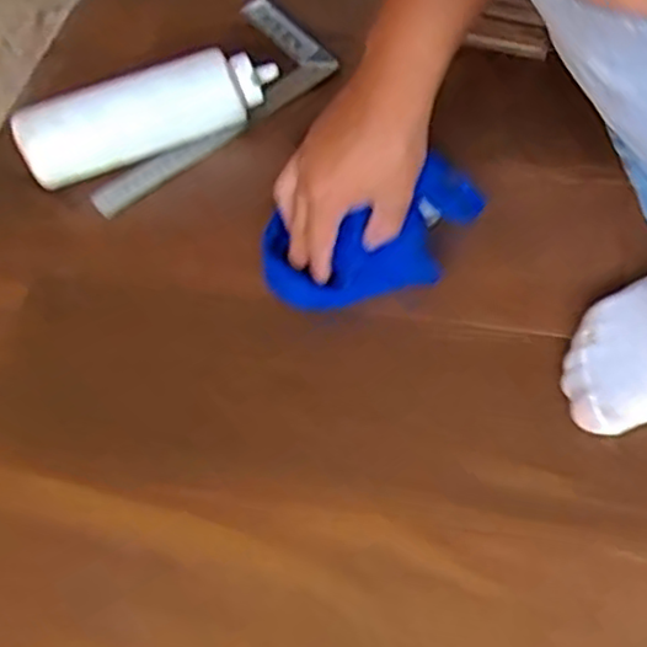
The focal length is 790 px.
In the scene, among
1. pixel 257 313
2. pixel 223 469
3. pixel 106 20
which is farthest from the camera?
pixel 106 20

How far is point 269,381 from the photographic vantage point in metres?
0.584

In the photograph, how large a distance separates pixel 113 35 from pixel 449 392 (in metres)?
0.552

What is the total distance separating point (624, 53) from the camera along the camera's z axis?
231 mm

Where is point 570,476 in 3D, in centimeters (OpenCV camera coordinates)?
(16.6, 10.3, 51.1)

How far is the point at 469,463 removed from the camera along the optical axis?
0.532m

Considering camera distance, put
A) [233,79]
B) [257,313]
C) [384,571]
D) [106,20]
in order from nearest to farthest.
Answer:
[384,571], [257,313], [233,79], [106,20]

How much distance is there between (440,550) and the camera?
50.5 centimetres

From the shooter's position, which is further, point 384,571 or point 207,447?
point 207,447

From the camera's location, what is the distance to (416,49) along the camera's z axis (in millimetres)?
480

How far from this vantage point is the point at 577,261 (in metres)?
0.602

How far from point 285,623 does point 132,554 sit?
0.110 meters

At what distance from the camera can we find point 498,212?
63.8 centimetres

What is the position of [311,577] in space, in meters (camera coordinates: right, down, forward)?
(-0.006, 0.161, 0.506)

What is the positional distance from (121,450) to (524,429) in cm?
27.7

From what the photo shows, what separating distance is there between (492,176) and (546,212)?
2.18 inches

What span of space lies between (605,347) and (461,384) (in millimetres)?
106

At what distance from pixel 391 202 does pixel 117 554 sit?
0.947ft

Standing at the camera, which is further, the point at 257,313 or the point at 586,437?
the point at 257,313

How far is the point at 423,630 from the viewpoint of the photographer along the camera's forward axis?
0.480 metres

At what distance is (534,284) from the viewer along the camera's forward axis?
598 millimetres

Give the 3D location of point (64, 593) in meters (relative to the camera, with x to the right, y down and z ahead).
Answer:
(-0.157, 0.169, 0.526)

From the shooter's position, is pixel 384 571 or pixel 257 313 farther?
pixel 257 313
